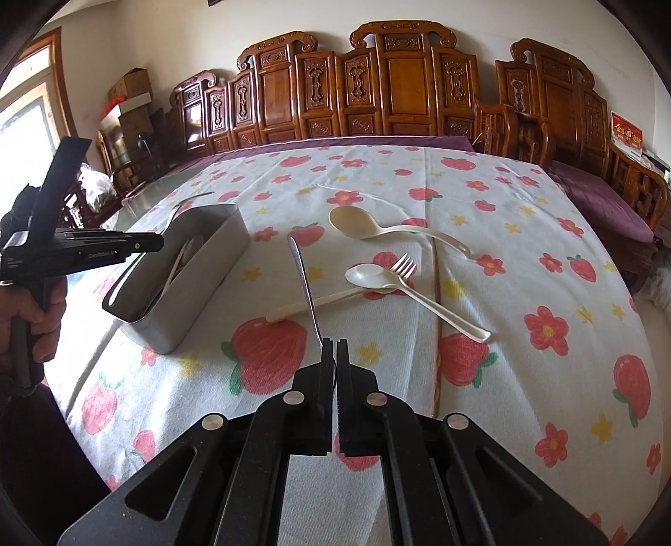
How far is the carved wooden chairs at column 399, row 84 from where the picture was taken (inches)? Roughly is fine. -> The depth is 37 inches.
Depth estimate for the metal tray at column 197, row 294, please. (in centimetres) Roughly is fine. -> I'd say 25 centimetres.
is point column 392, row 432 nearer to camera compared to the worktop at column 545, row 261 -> yes
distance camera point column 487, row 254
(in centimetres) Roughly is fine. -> 26 centimetres.
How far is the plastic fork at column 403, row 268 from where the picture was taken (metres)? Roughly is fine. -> Looks like 0.24 metres.
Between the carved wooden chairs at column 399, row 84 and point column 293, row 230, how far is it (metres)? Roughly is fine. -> Straight line: 1.11 metres.
